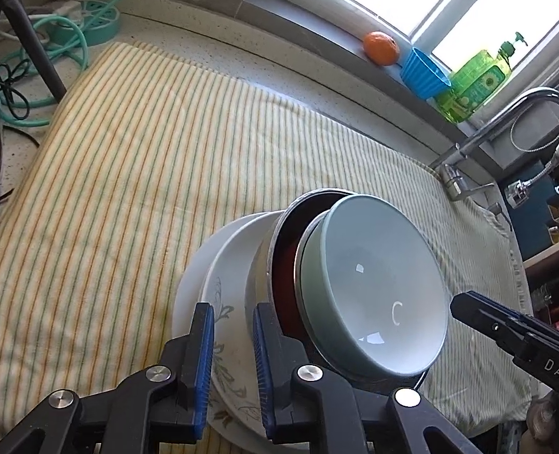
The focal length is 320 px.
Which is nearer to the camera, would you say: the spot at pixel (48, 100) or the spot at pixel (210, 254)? The spot at pixel (210, 254)
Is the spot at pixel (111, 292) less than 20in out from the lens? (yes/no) Yes
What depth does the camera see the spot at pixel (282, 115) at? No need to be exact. About 16in
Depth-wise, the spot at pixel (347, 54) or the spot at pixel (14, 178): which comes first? The spot at pixel (14, 178)
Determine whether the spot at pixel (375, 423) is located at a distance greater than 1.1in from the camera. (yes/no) Yes
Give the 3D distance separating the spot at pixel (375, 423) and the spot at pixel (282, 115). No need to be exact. About 15in
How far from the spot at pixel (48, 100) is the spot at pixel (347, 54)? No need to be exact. About 19in
